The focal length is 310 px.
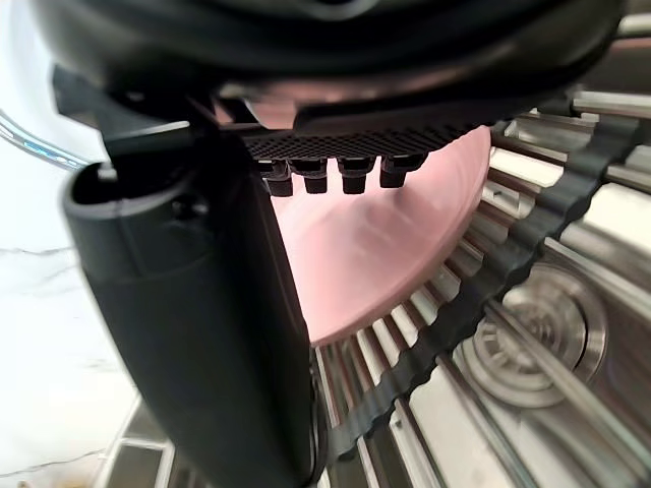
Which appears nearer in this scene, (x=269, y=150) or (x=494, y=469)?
(x=269, y=150)

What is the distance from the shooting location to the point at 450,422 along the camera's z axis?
0.132 meters

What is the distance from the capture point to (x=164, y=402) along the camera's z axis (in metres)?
0.054

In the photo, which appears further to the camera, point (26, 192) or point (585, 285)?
point (26, 192)

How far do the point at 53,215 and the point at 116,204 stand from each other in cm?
50.3

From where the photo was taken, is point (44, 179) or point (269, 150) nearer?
point (269, 150)

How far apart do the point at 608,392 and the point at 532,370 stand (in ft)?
0.078

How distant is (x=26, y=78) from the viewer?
0.341 m

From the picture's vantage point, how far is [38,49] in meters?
0.333

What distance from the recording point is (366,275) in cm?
12.7

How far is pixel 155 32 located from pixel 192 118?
0.011 meters

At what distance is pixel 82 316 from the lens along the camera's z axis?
0.472 metres

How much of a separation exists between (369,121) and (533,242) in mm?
97

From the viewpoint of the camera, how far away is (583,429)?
0.350 feet

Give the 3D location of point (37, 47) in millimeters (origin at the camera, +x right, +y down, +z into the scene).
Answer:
(-325, -222, 332)

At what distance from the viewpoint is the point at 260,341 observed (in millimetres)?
54

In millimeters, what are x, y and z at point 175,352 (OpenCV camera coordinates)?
(-24, 16, 48)

